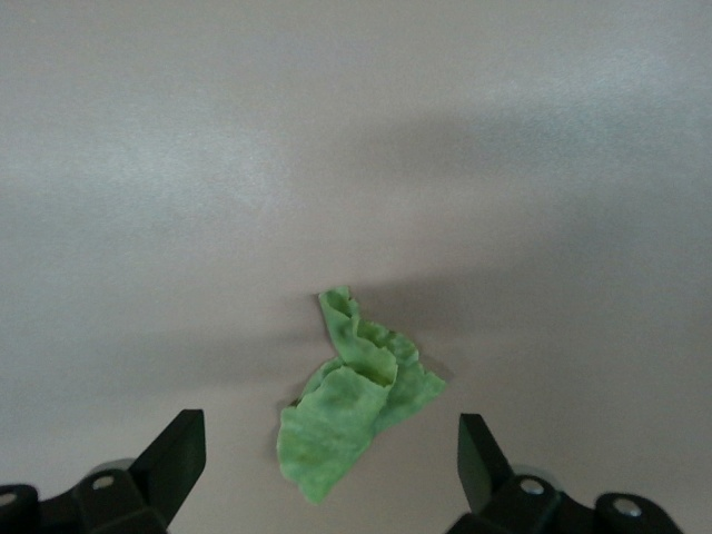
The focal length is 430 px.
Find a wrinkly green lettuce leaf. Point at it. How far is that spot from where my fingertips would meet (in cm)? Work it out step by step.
Where the fingertips would meet: at (332, 434), depth ≈ 16.4 cm
Wrinkly green lettuce leaf: at (354, 411), depth ≈ 24.6 cm
Forward = object depth - fingertip depth = 24.6 - 16.4 = 8.2 cm
Right of the fingertips ≈ 0.7 cm
Down from the fingertips ≈ 1.7 cm
Total distance = √(forward² + right² + down²) = √(8.2² + 0.7² + 1.7²) = 8.4 cm
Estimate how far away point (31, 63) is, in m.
0.216
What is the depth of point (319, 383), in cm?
25.9
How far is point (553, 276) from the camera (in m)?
0.251
